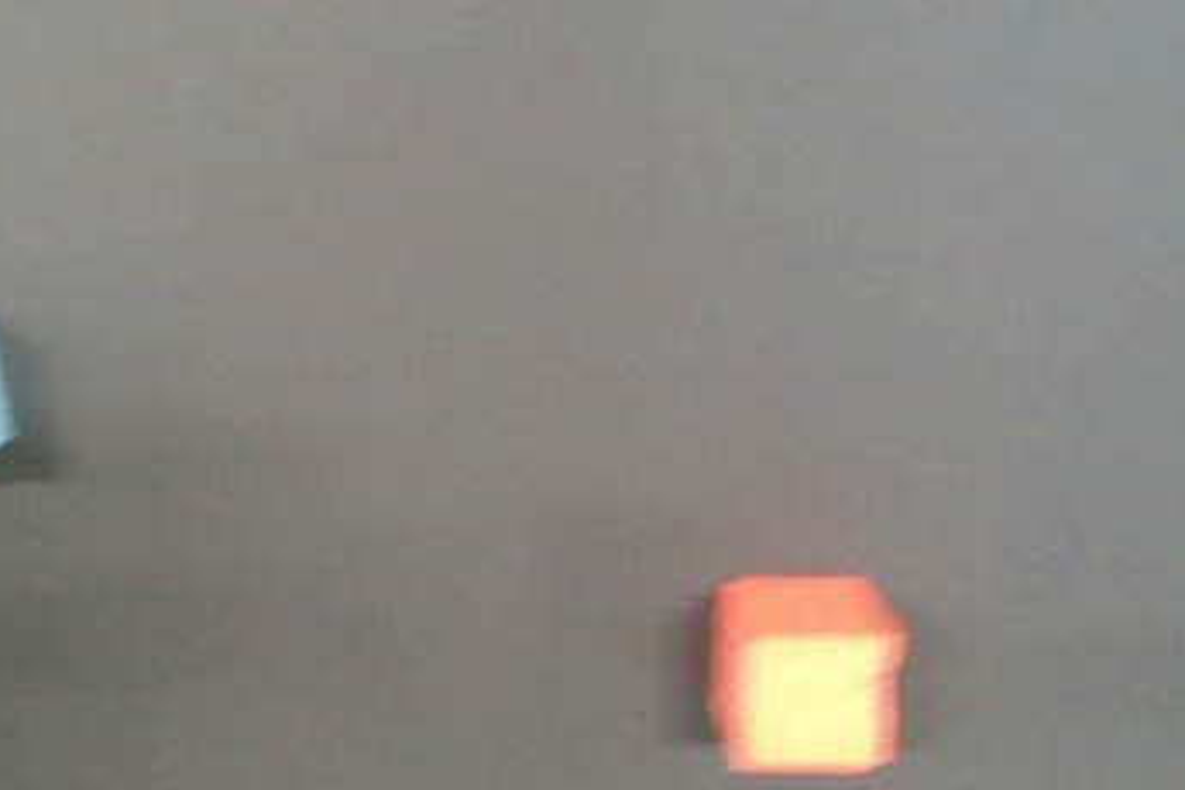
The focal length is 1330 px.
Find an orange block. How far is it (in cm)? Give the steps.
Pixel: (805, 647)
Opposite edges: (808, 578), (808, 771)
Apparent size = 771 - 578 = 193 px
Real size ≈ 8.4 cm
Depth = focal length × real size / apparent size = 1330 × 8.4 / 193 = 57.9 cm
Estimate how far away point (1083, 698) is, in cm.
61.8
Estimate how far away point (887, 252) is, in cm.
56.9
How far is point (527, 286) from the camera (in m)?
0.583
